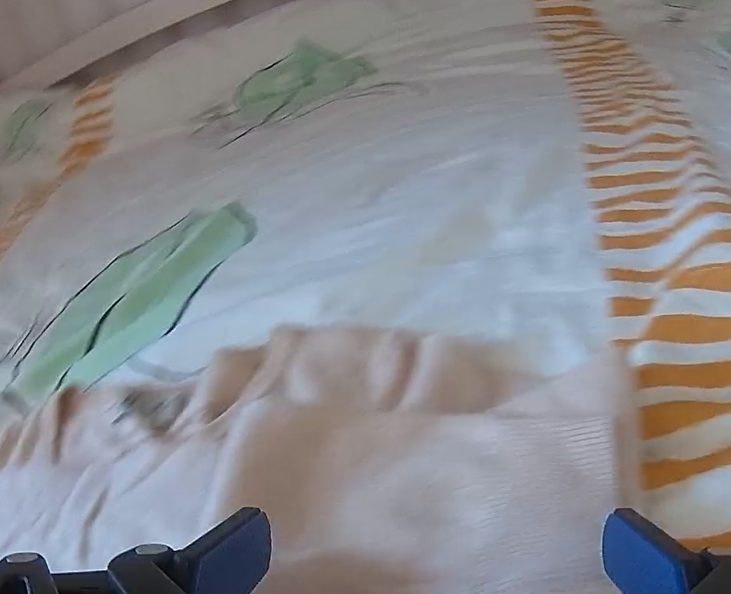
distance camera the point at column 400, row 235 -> In camera coordinates, the point at column 400, row 235 has a depth of 15.2 inches.
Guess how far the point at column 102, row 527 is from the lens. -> Looking through the camera, the point at column 102, row 527 is about 9.7 inches away.
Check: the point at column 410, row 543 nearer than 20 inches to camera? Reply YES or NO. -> YES
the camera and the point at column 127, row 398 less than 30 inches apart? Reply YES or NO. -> YES
